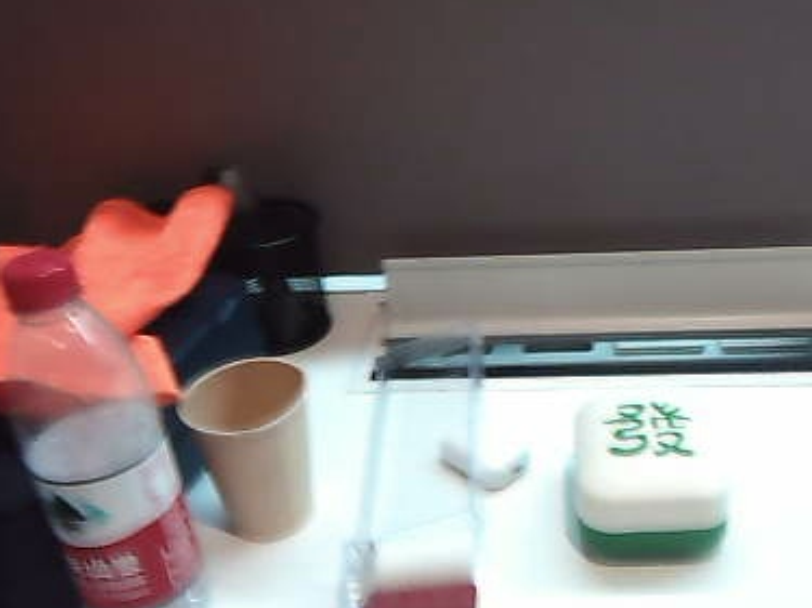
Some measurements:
Q1. How long is the paper cup at its longest point? No need to be exact.
A1. roughly 11 cm

Q2. Looking at the picture, what's the actual width of the paper cup? No need to be exact.
A2. roughly 6 cm

Q3. What's the depth to the paper cup? No need to be exact.
A3. roughly 60 cm

